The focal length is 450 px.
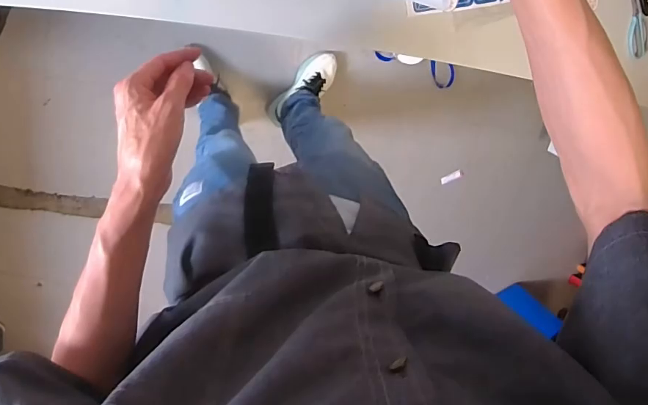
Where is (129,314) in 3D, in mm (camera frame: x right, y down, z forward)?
(-172, 111, 385)

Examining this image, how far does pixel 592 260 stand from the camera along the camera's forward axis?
0.278m

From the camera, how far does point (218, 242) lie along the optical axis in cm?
46.3

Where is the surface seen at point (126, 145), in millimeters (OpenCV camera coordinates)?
(-168, -45, 357)

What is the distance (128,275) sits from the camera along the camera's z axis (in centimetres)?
37.4

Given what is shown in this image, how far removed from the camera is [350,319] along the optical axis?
0.322m

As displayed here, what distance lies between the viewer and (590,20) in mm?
249

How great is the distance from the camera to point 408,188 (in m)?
1.794

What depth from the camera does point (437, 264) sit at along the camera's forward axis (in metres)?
0.562

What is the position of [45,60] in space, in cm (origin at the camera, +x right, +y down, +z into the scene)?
(-84.4, -41.0, 113.5)

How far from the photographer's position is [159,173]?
0.370 metres

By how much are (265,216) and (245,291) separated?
0.143 metres

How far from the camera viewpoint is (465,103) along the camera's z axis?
1672 mm
